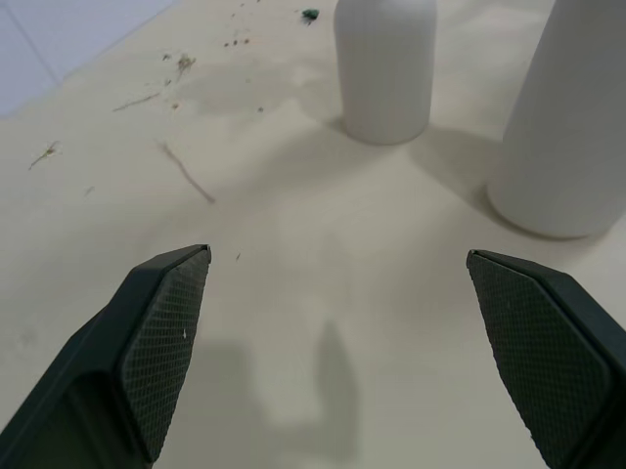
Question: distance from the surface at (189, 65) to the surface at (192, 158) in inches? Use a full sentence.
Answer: The surface at (189, 65) and the surface at (192, 158) are 8.0 inches apart.

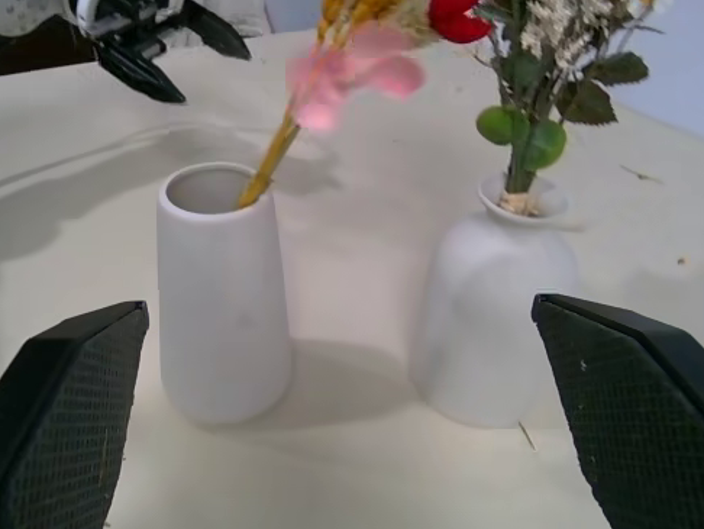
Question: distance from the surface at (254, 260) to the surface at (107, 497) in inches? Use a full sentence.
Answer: The surface at (254, 260) and the surface at (107, 497) are 7.7 inches apart.

